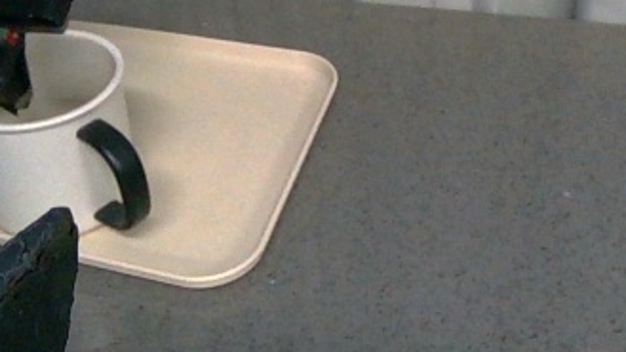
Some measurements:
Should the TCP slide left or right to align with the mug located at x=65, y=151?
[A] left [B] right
[A] left
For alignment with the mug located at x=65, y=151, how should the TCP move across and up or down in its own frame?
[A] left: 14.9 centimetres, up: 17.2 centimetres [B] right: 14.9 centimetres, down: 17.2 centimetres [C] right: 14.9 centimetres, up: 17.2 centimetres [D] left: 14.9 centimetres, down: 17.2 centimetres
[D] left: 14.9 centimetres, down: 17.2 centimetres
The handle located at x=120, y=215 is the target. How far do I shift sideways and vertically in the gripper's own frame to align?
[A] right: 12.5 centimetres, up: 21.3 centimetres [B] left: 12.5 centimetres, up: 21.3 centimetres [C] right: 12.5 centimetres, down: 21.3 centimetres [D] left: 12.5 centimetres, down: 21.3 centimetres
[D] left: 12.5 centimetres, down: 21.3 centimetres
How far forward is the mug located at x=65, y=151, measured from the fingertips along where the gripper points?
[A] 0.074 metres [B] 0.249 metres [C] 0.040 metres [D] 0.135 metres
[B] 0.249 metres
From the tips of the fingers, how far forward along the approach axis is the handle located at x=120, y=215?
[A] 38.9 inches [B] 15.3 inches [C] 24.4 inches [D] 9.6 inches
[D] 9.6 inches
